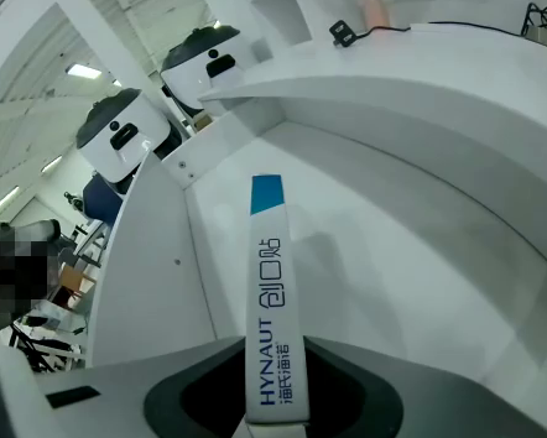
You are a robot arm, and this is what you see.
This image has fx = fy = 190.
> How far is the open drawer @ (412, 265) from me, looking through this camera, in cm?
Close to 12.6 centimeters.
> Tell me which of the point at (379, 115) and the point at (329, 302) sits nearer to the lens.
That's the point at (329, 302).
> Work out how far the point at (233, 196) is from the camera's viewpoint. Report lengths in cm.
Somewhere near 29.5 centimeters.
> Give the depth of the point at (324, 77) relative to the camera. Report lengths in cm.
8.9 centimeters.
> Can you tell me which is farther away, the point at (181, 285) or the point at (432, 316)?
The point at (181, 285) is farther.
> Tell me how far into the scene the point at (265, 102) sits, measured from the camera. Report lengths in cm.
The camera is 38.0 centimeters from the point at (265, 102).
